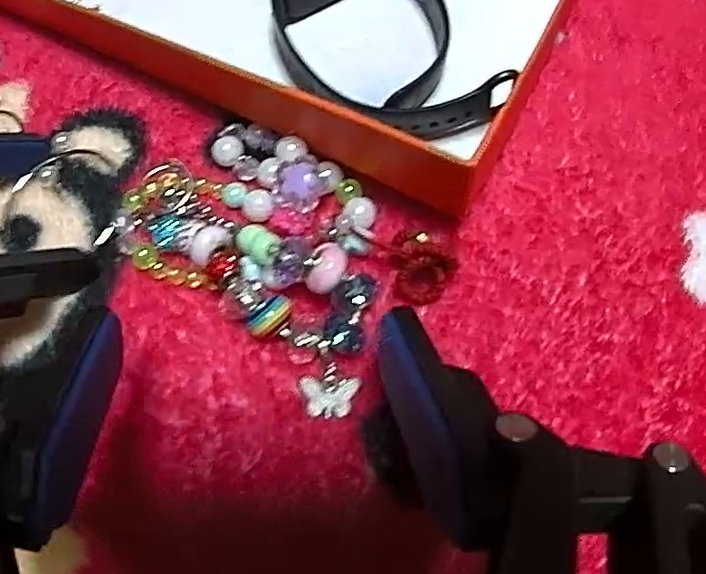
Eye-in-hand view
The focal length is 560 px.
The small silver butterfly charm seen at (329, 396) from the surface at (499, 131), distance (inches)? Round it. 3 inches
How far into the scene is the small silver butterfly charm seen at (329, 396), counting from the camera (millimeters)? 146 millimeters
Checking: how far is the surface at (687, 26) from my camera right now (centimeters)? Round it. 19 centimeters
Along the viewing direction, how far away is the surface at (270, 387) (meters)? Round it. 0.15 meters
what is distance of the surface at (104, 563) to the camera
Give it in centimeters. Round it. 13 centimeters
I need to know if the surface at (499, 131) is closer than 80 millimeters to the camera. no
